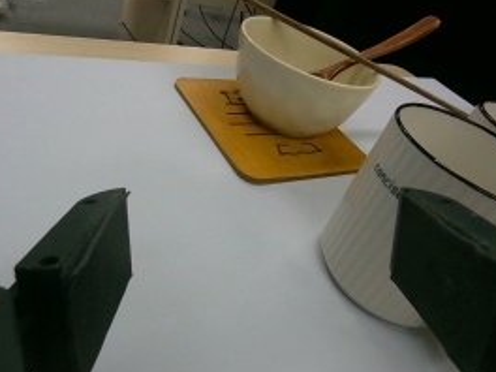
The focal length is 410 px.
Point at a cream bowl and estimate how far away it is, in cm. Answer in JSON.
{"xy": [303, 104], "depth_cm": 30.0}
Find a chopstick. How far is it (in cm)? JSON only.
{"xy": [271, 12], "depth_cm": 34.4}
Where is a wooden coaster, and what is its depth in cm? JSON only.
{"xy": [271, 158], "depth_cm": 30.8}
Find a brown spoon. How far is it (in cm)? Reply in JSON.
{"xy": [427, 25], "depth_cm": 35.7}
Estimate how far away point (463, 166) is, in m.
0.24
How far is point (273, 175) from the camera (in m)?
0.29
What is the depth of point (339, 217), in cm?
23.1
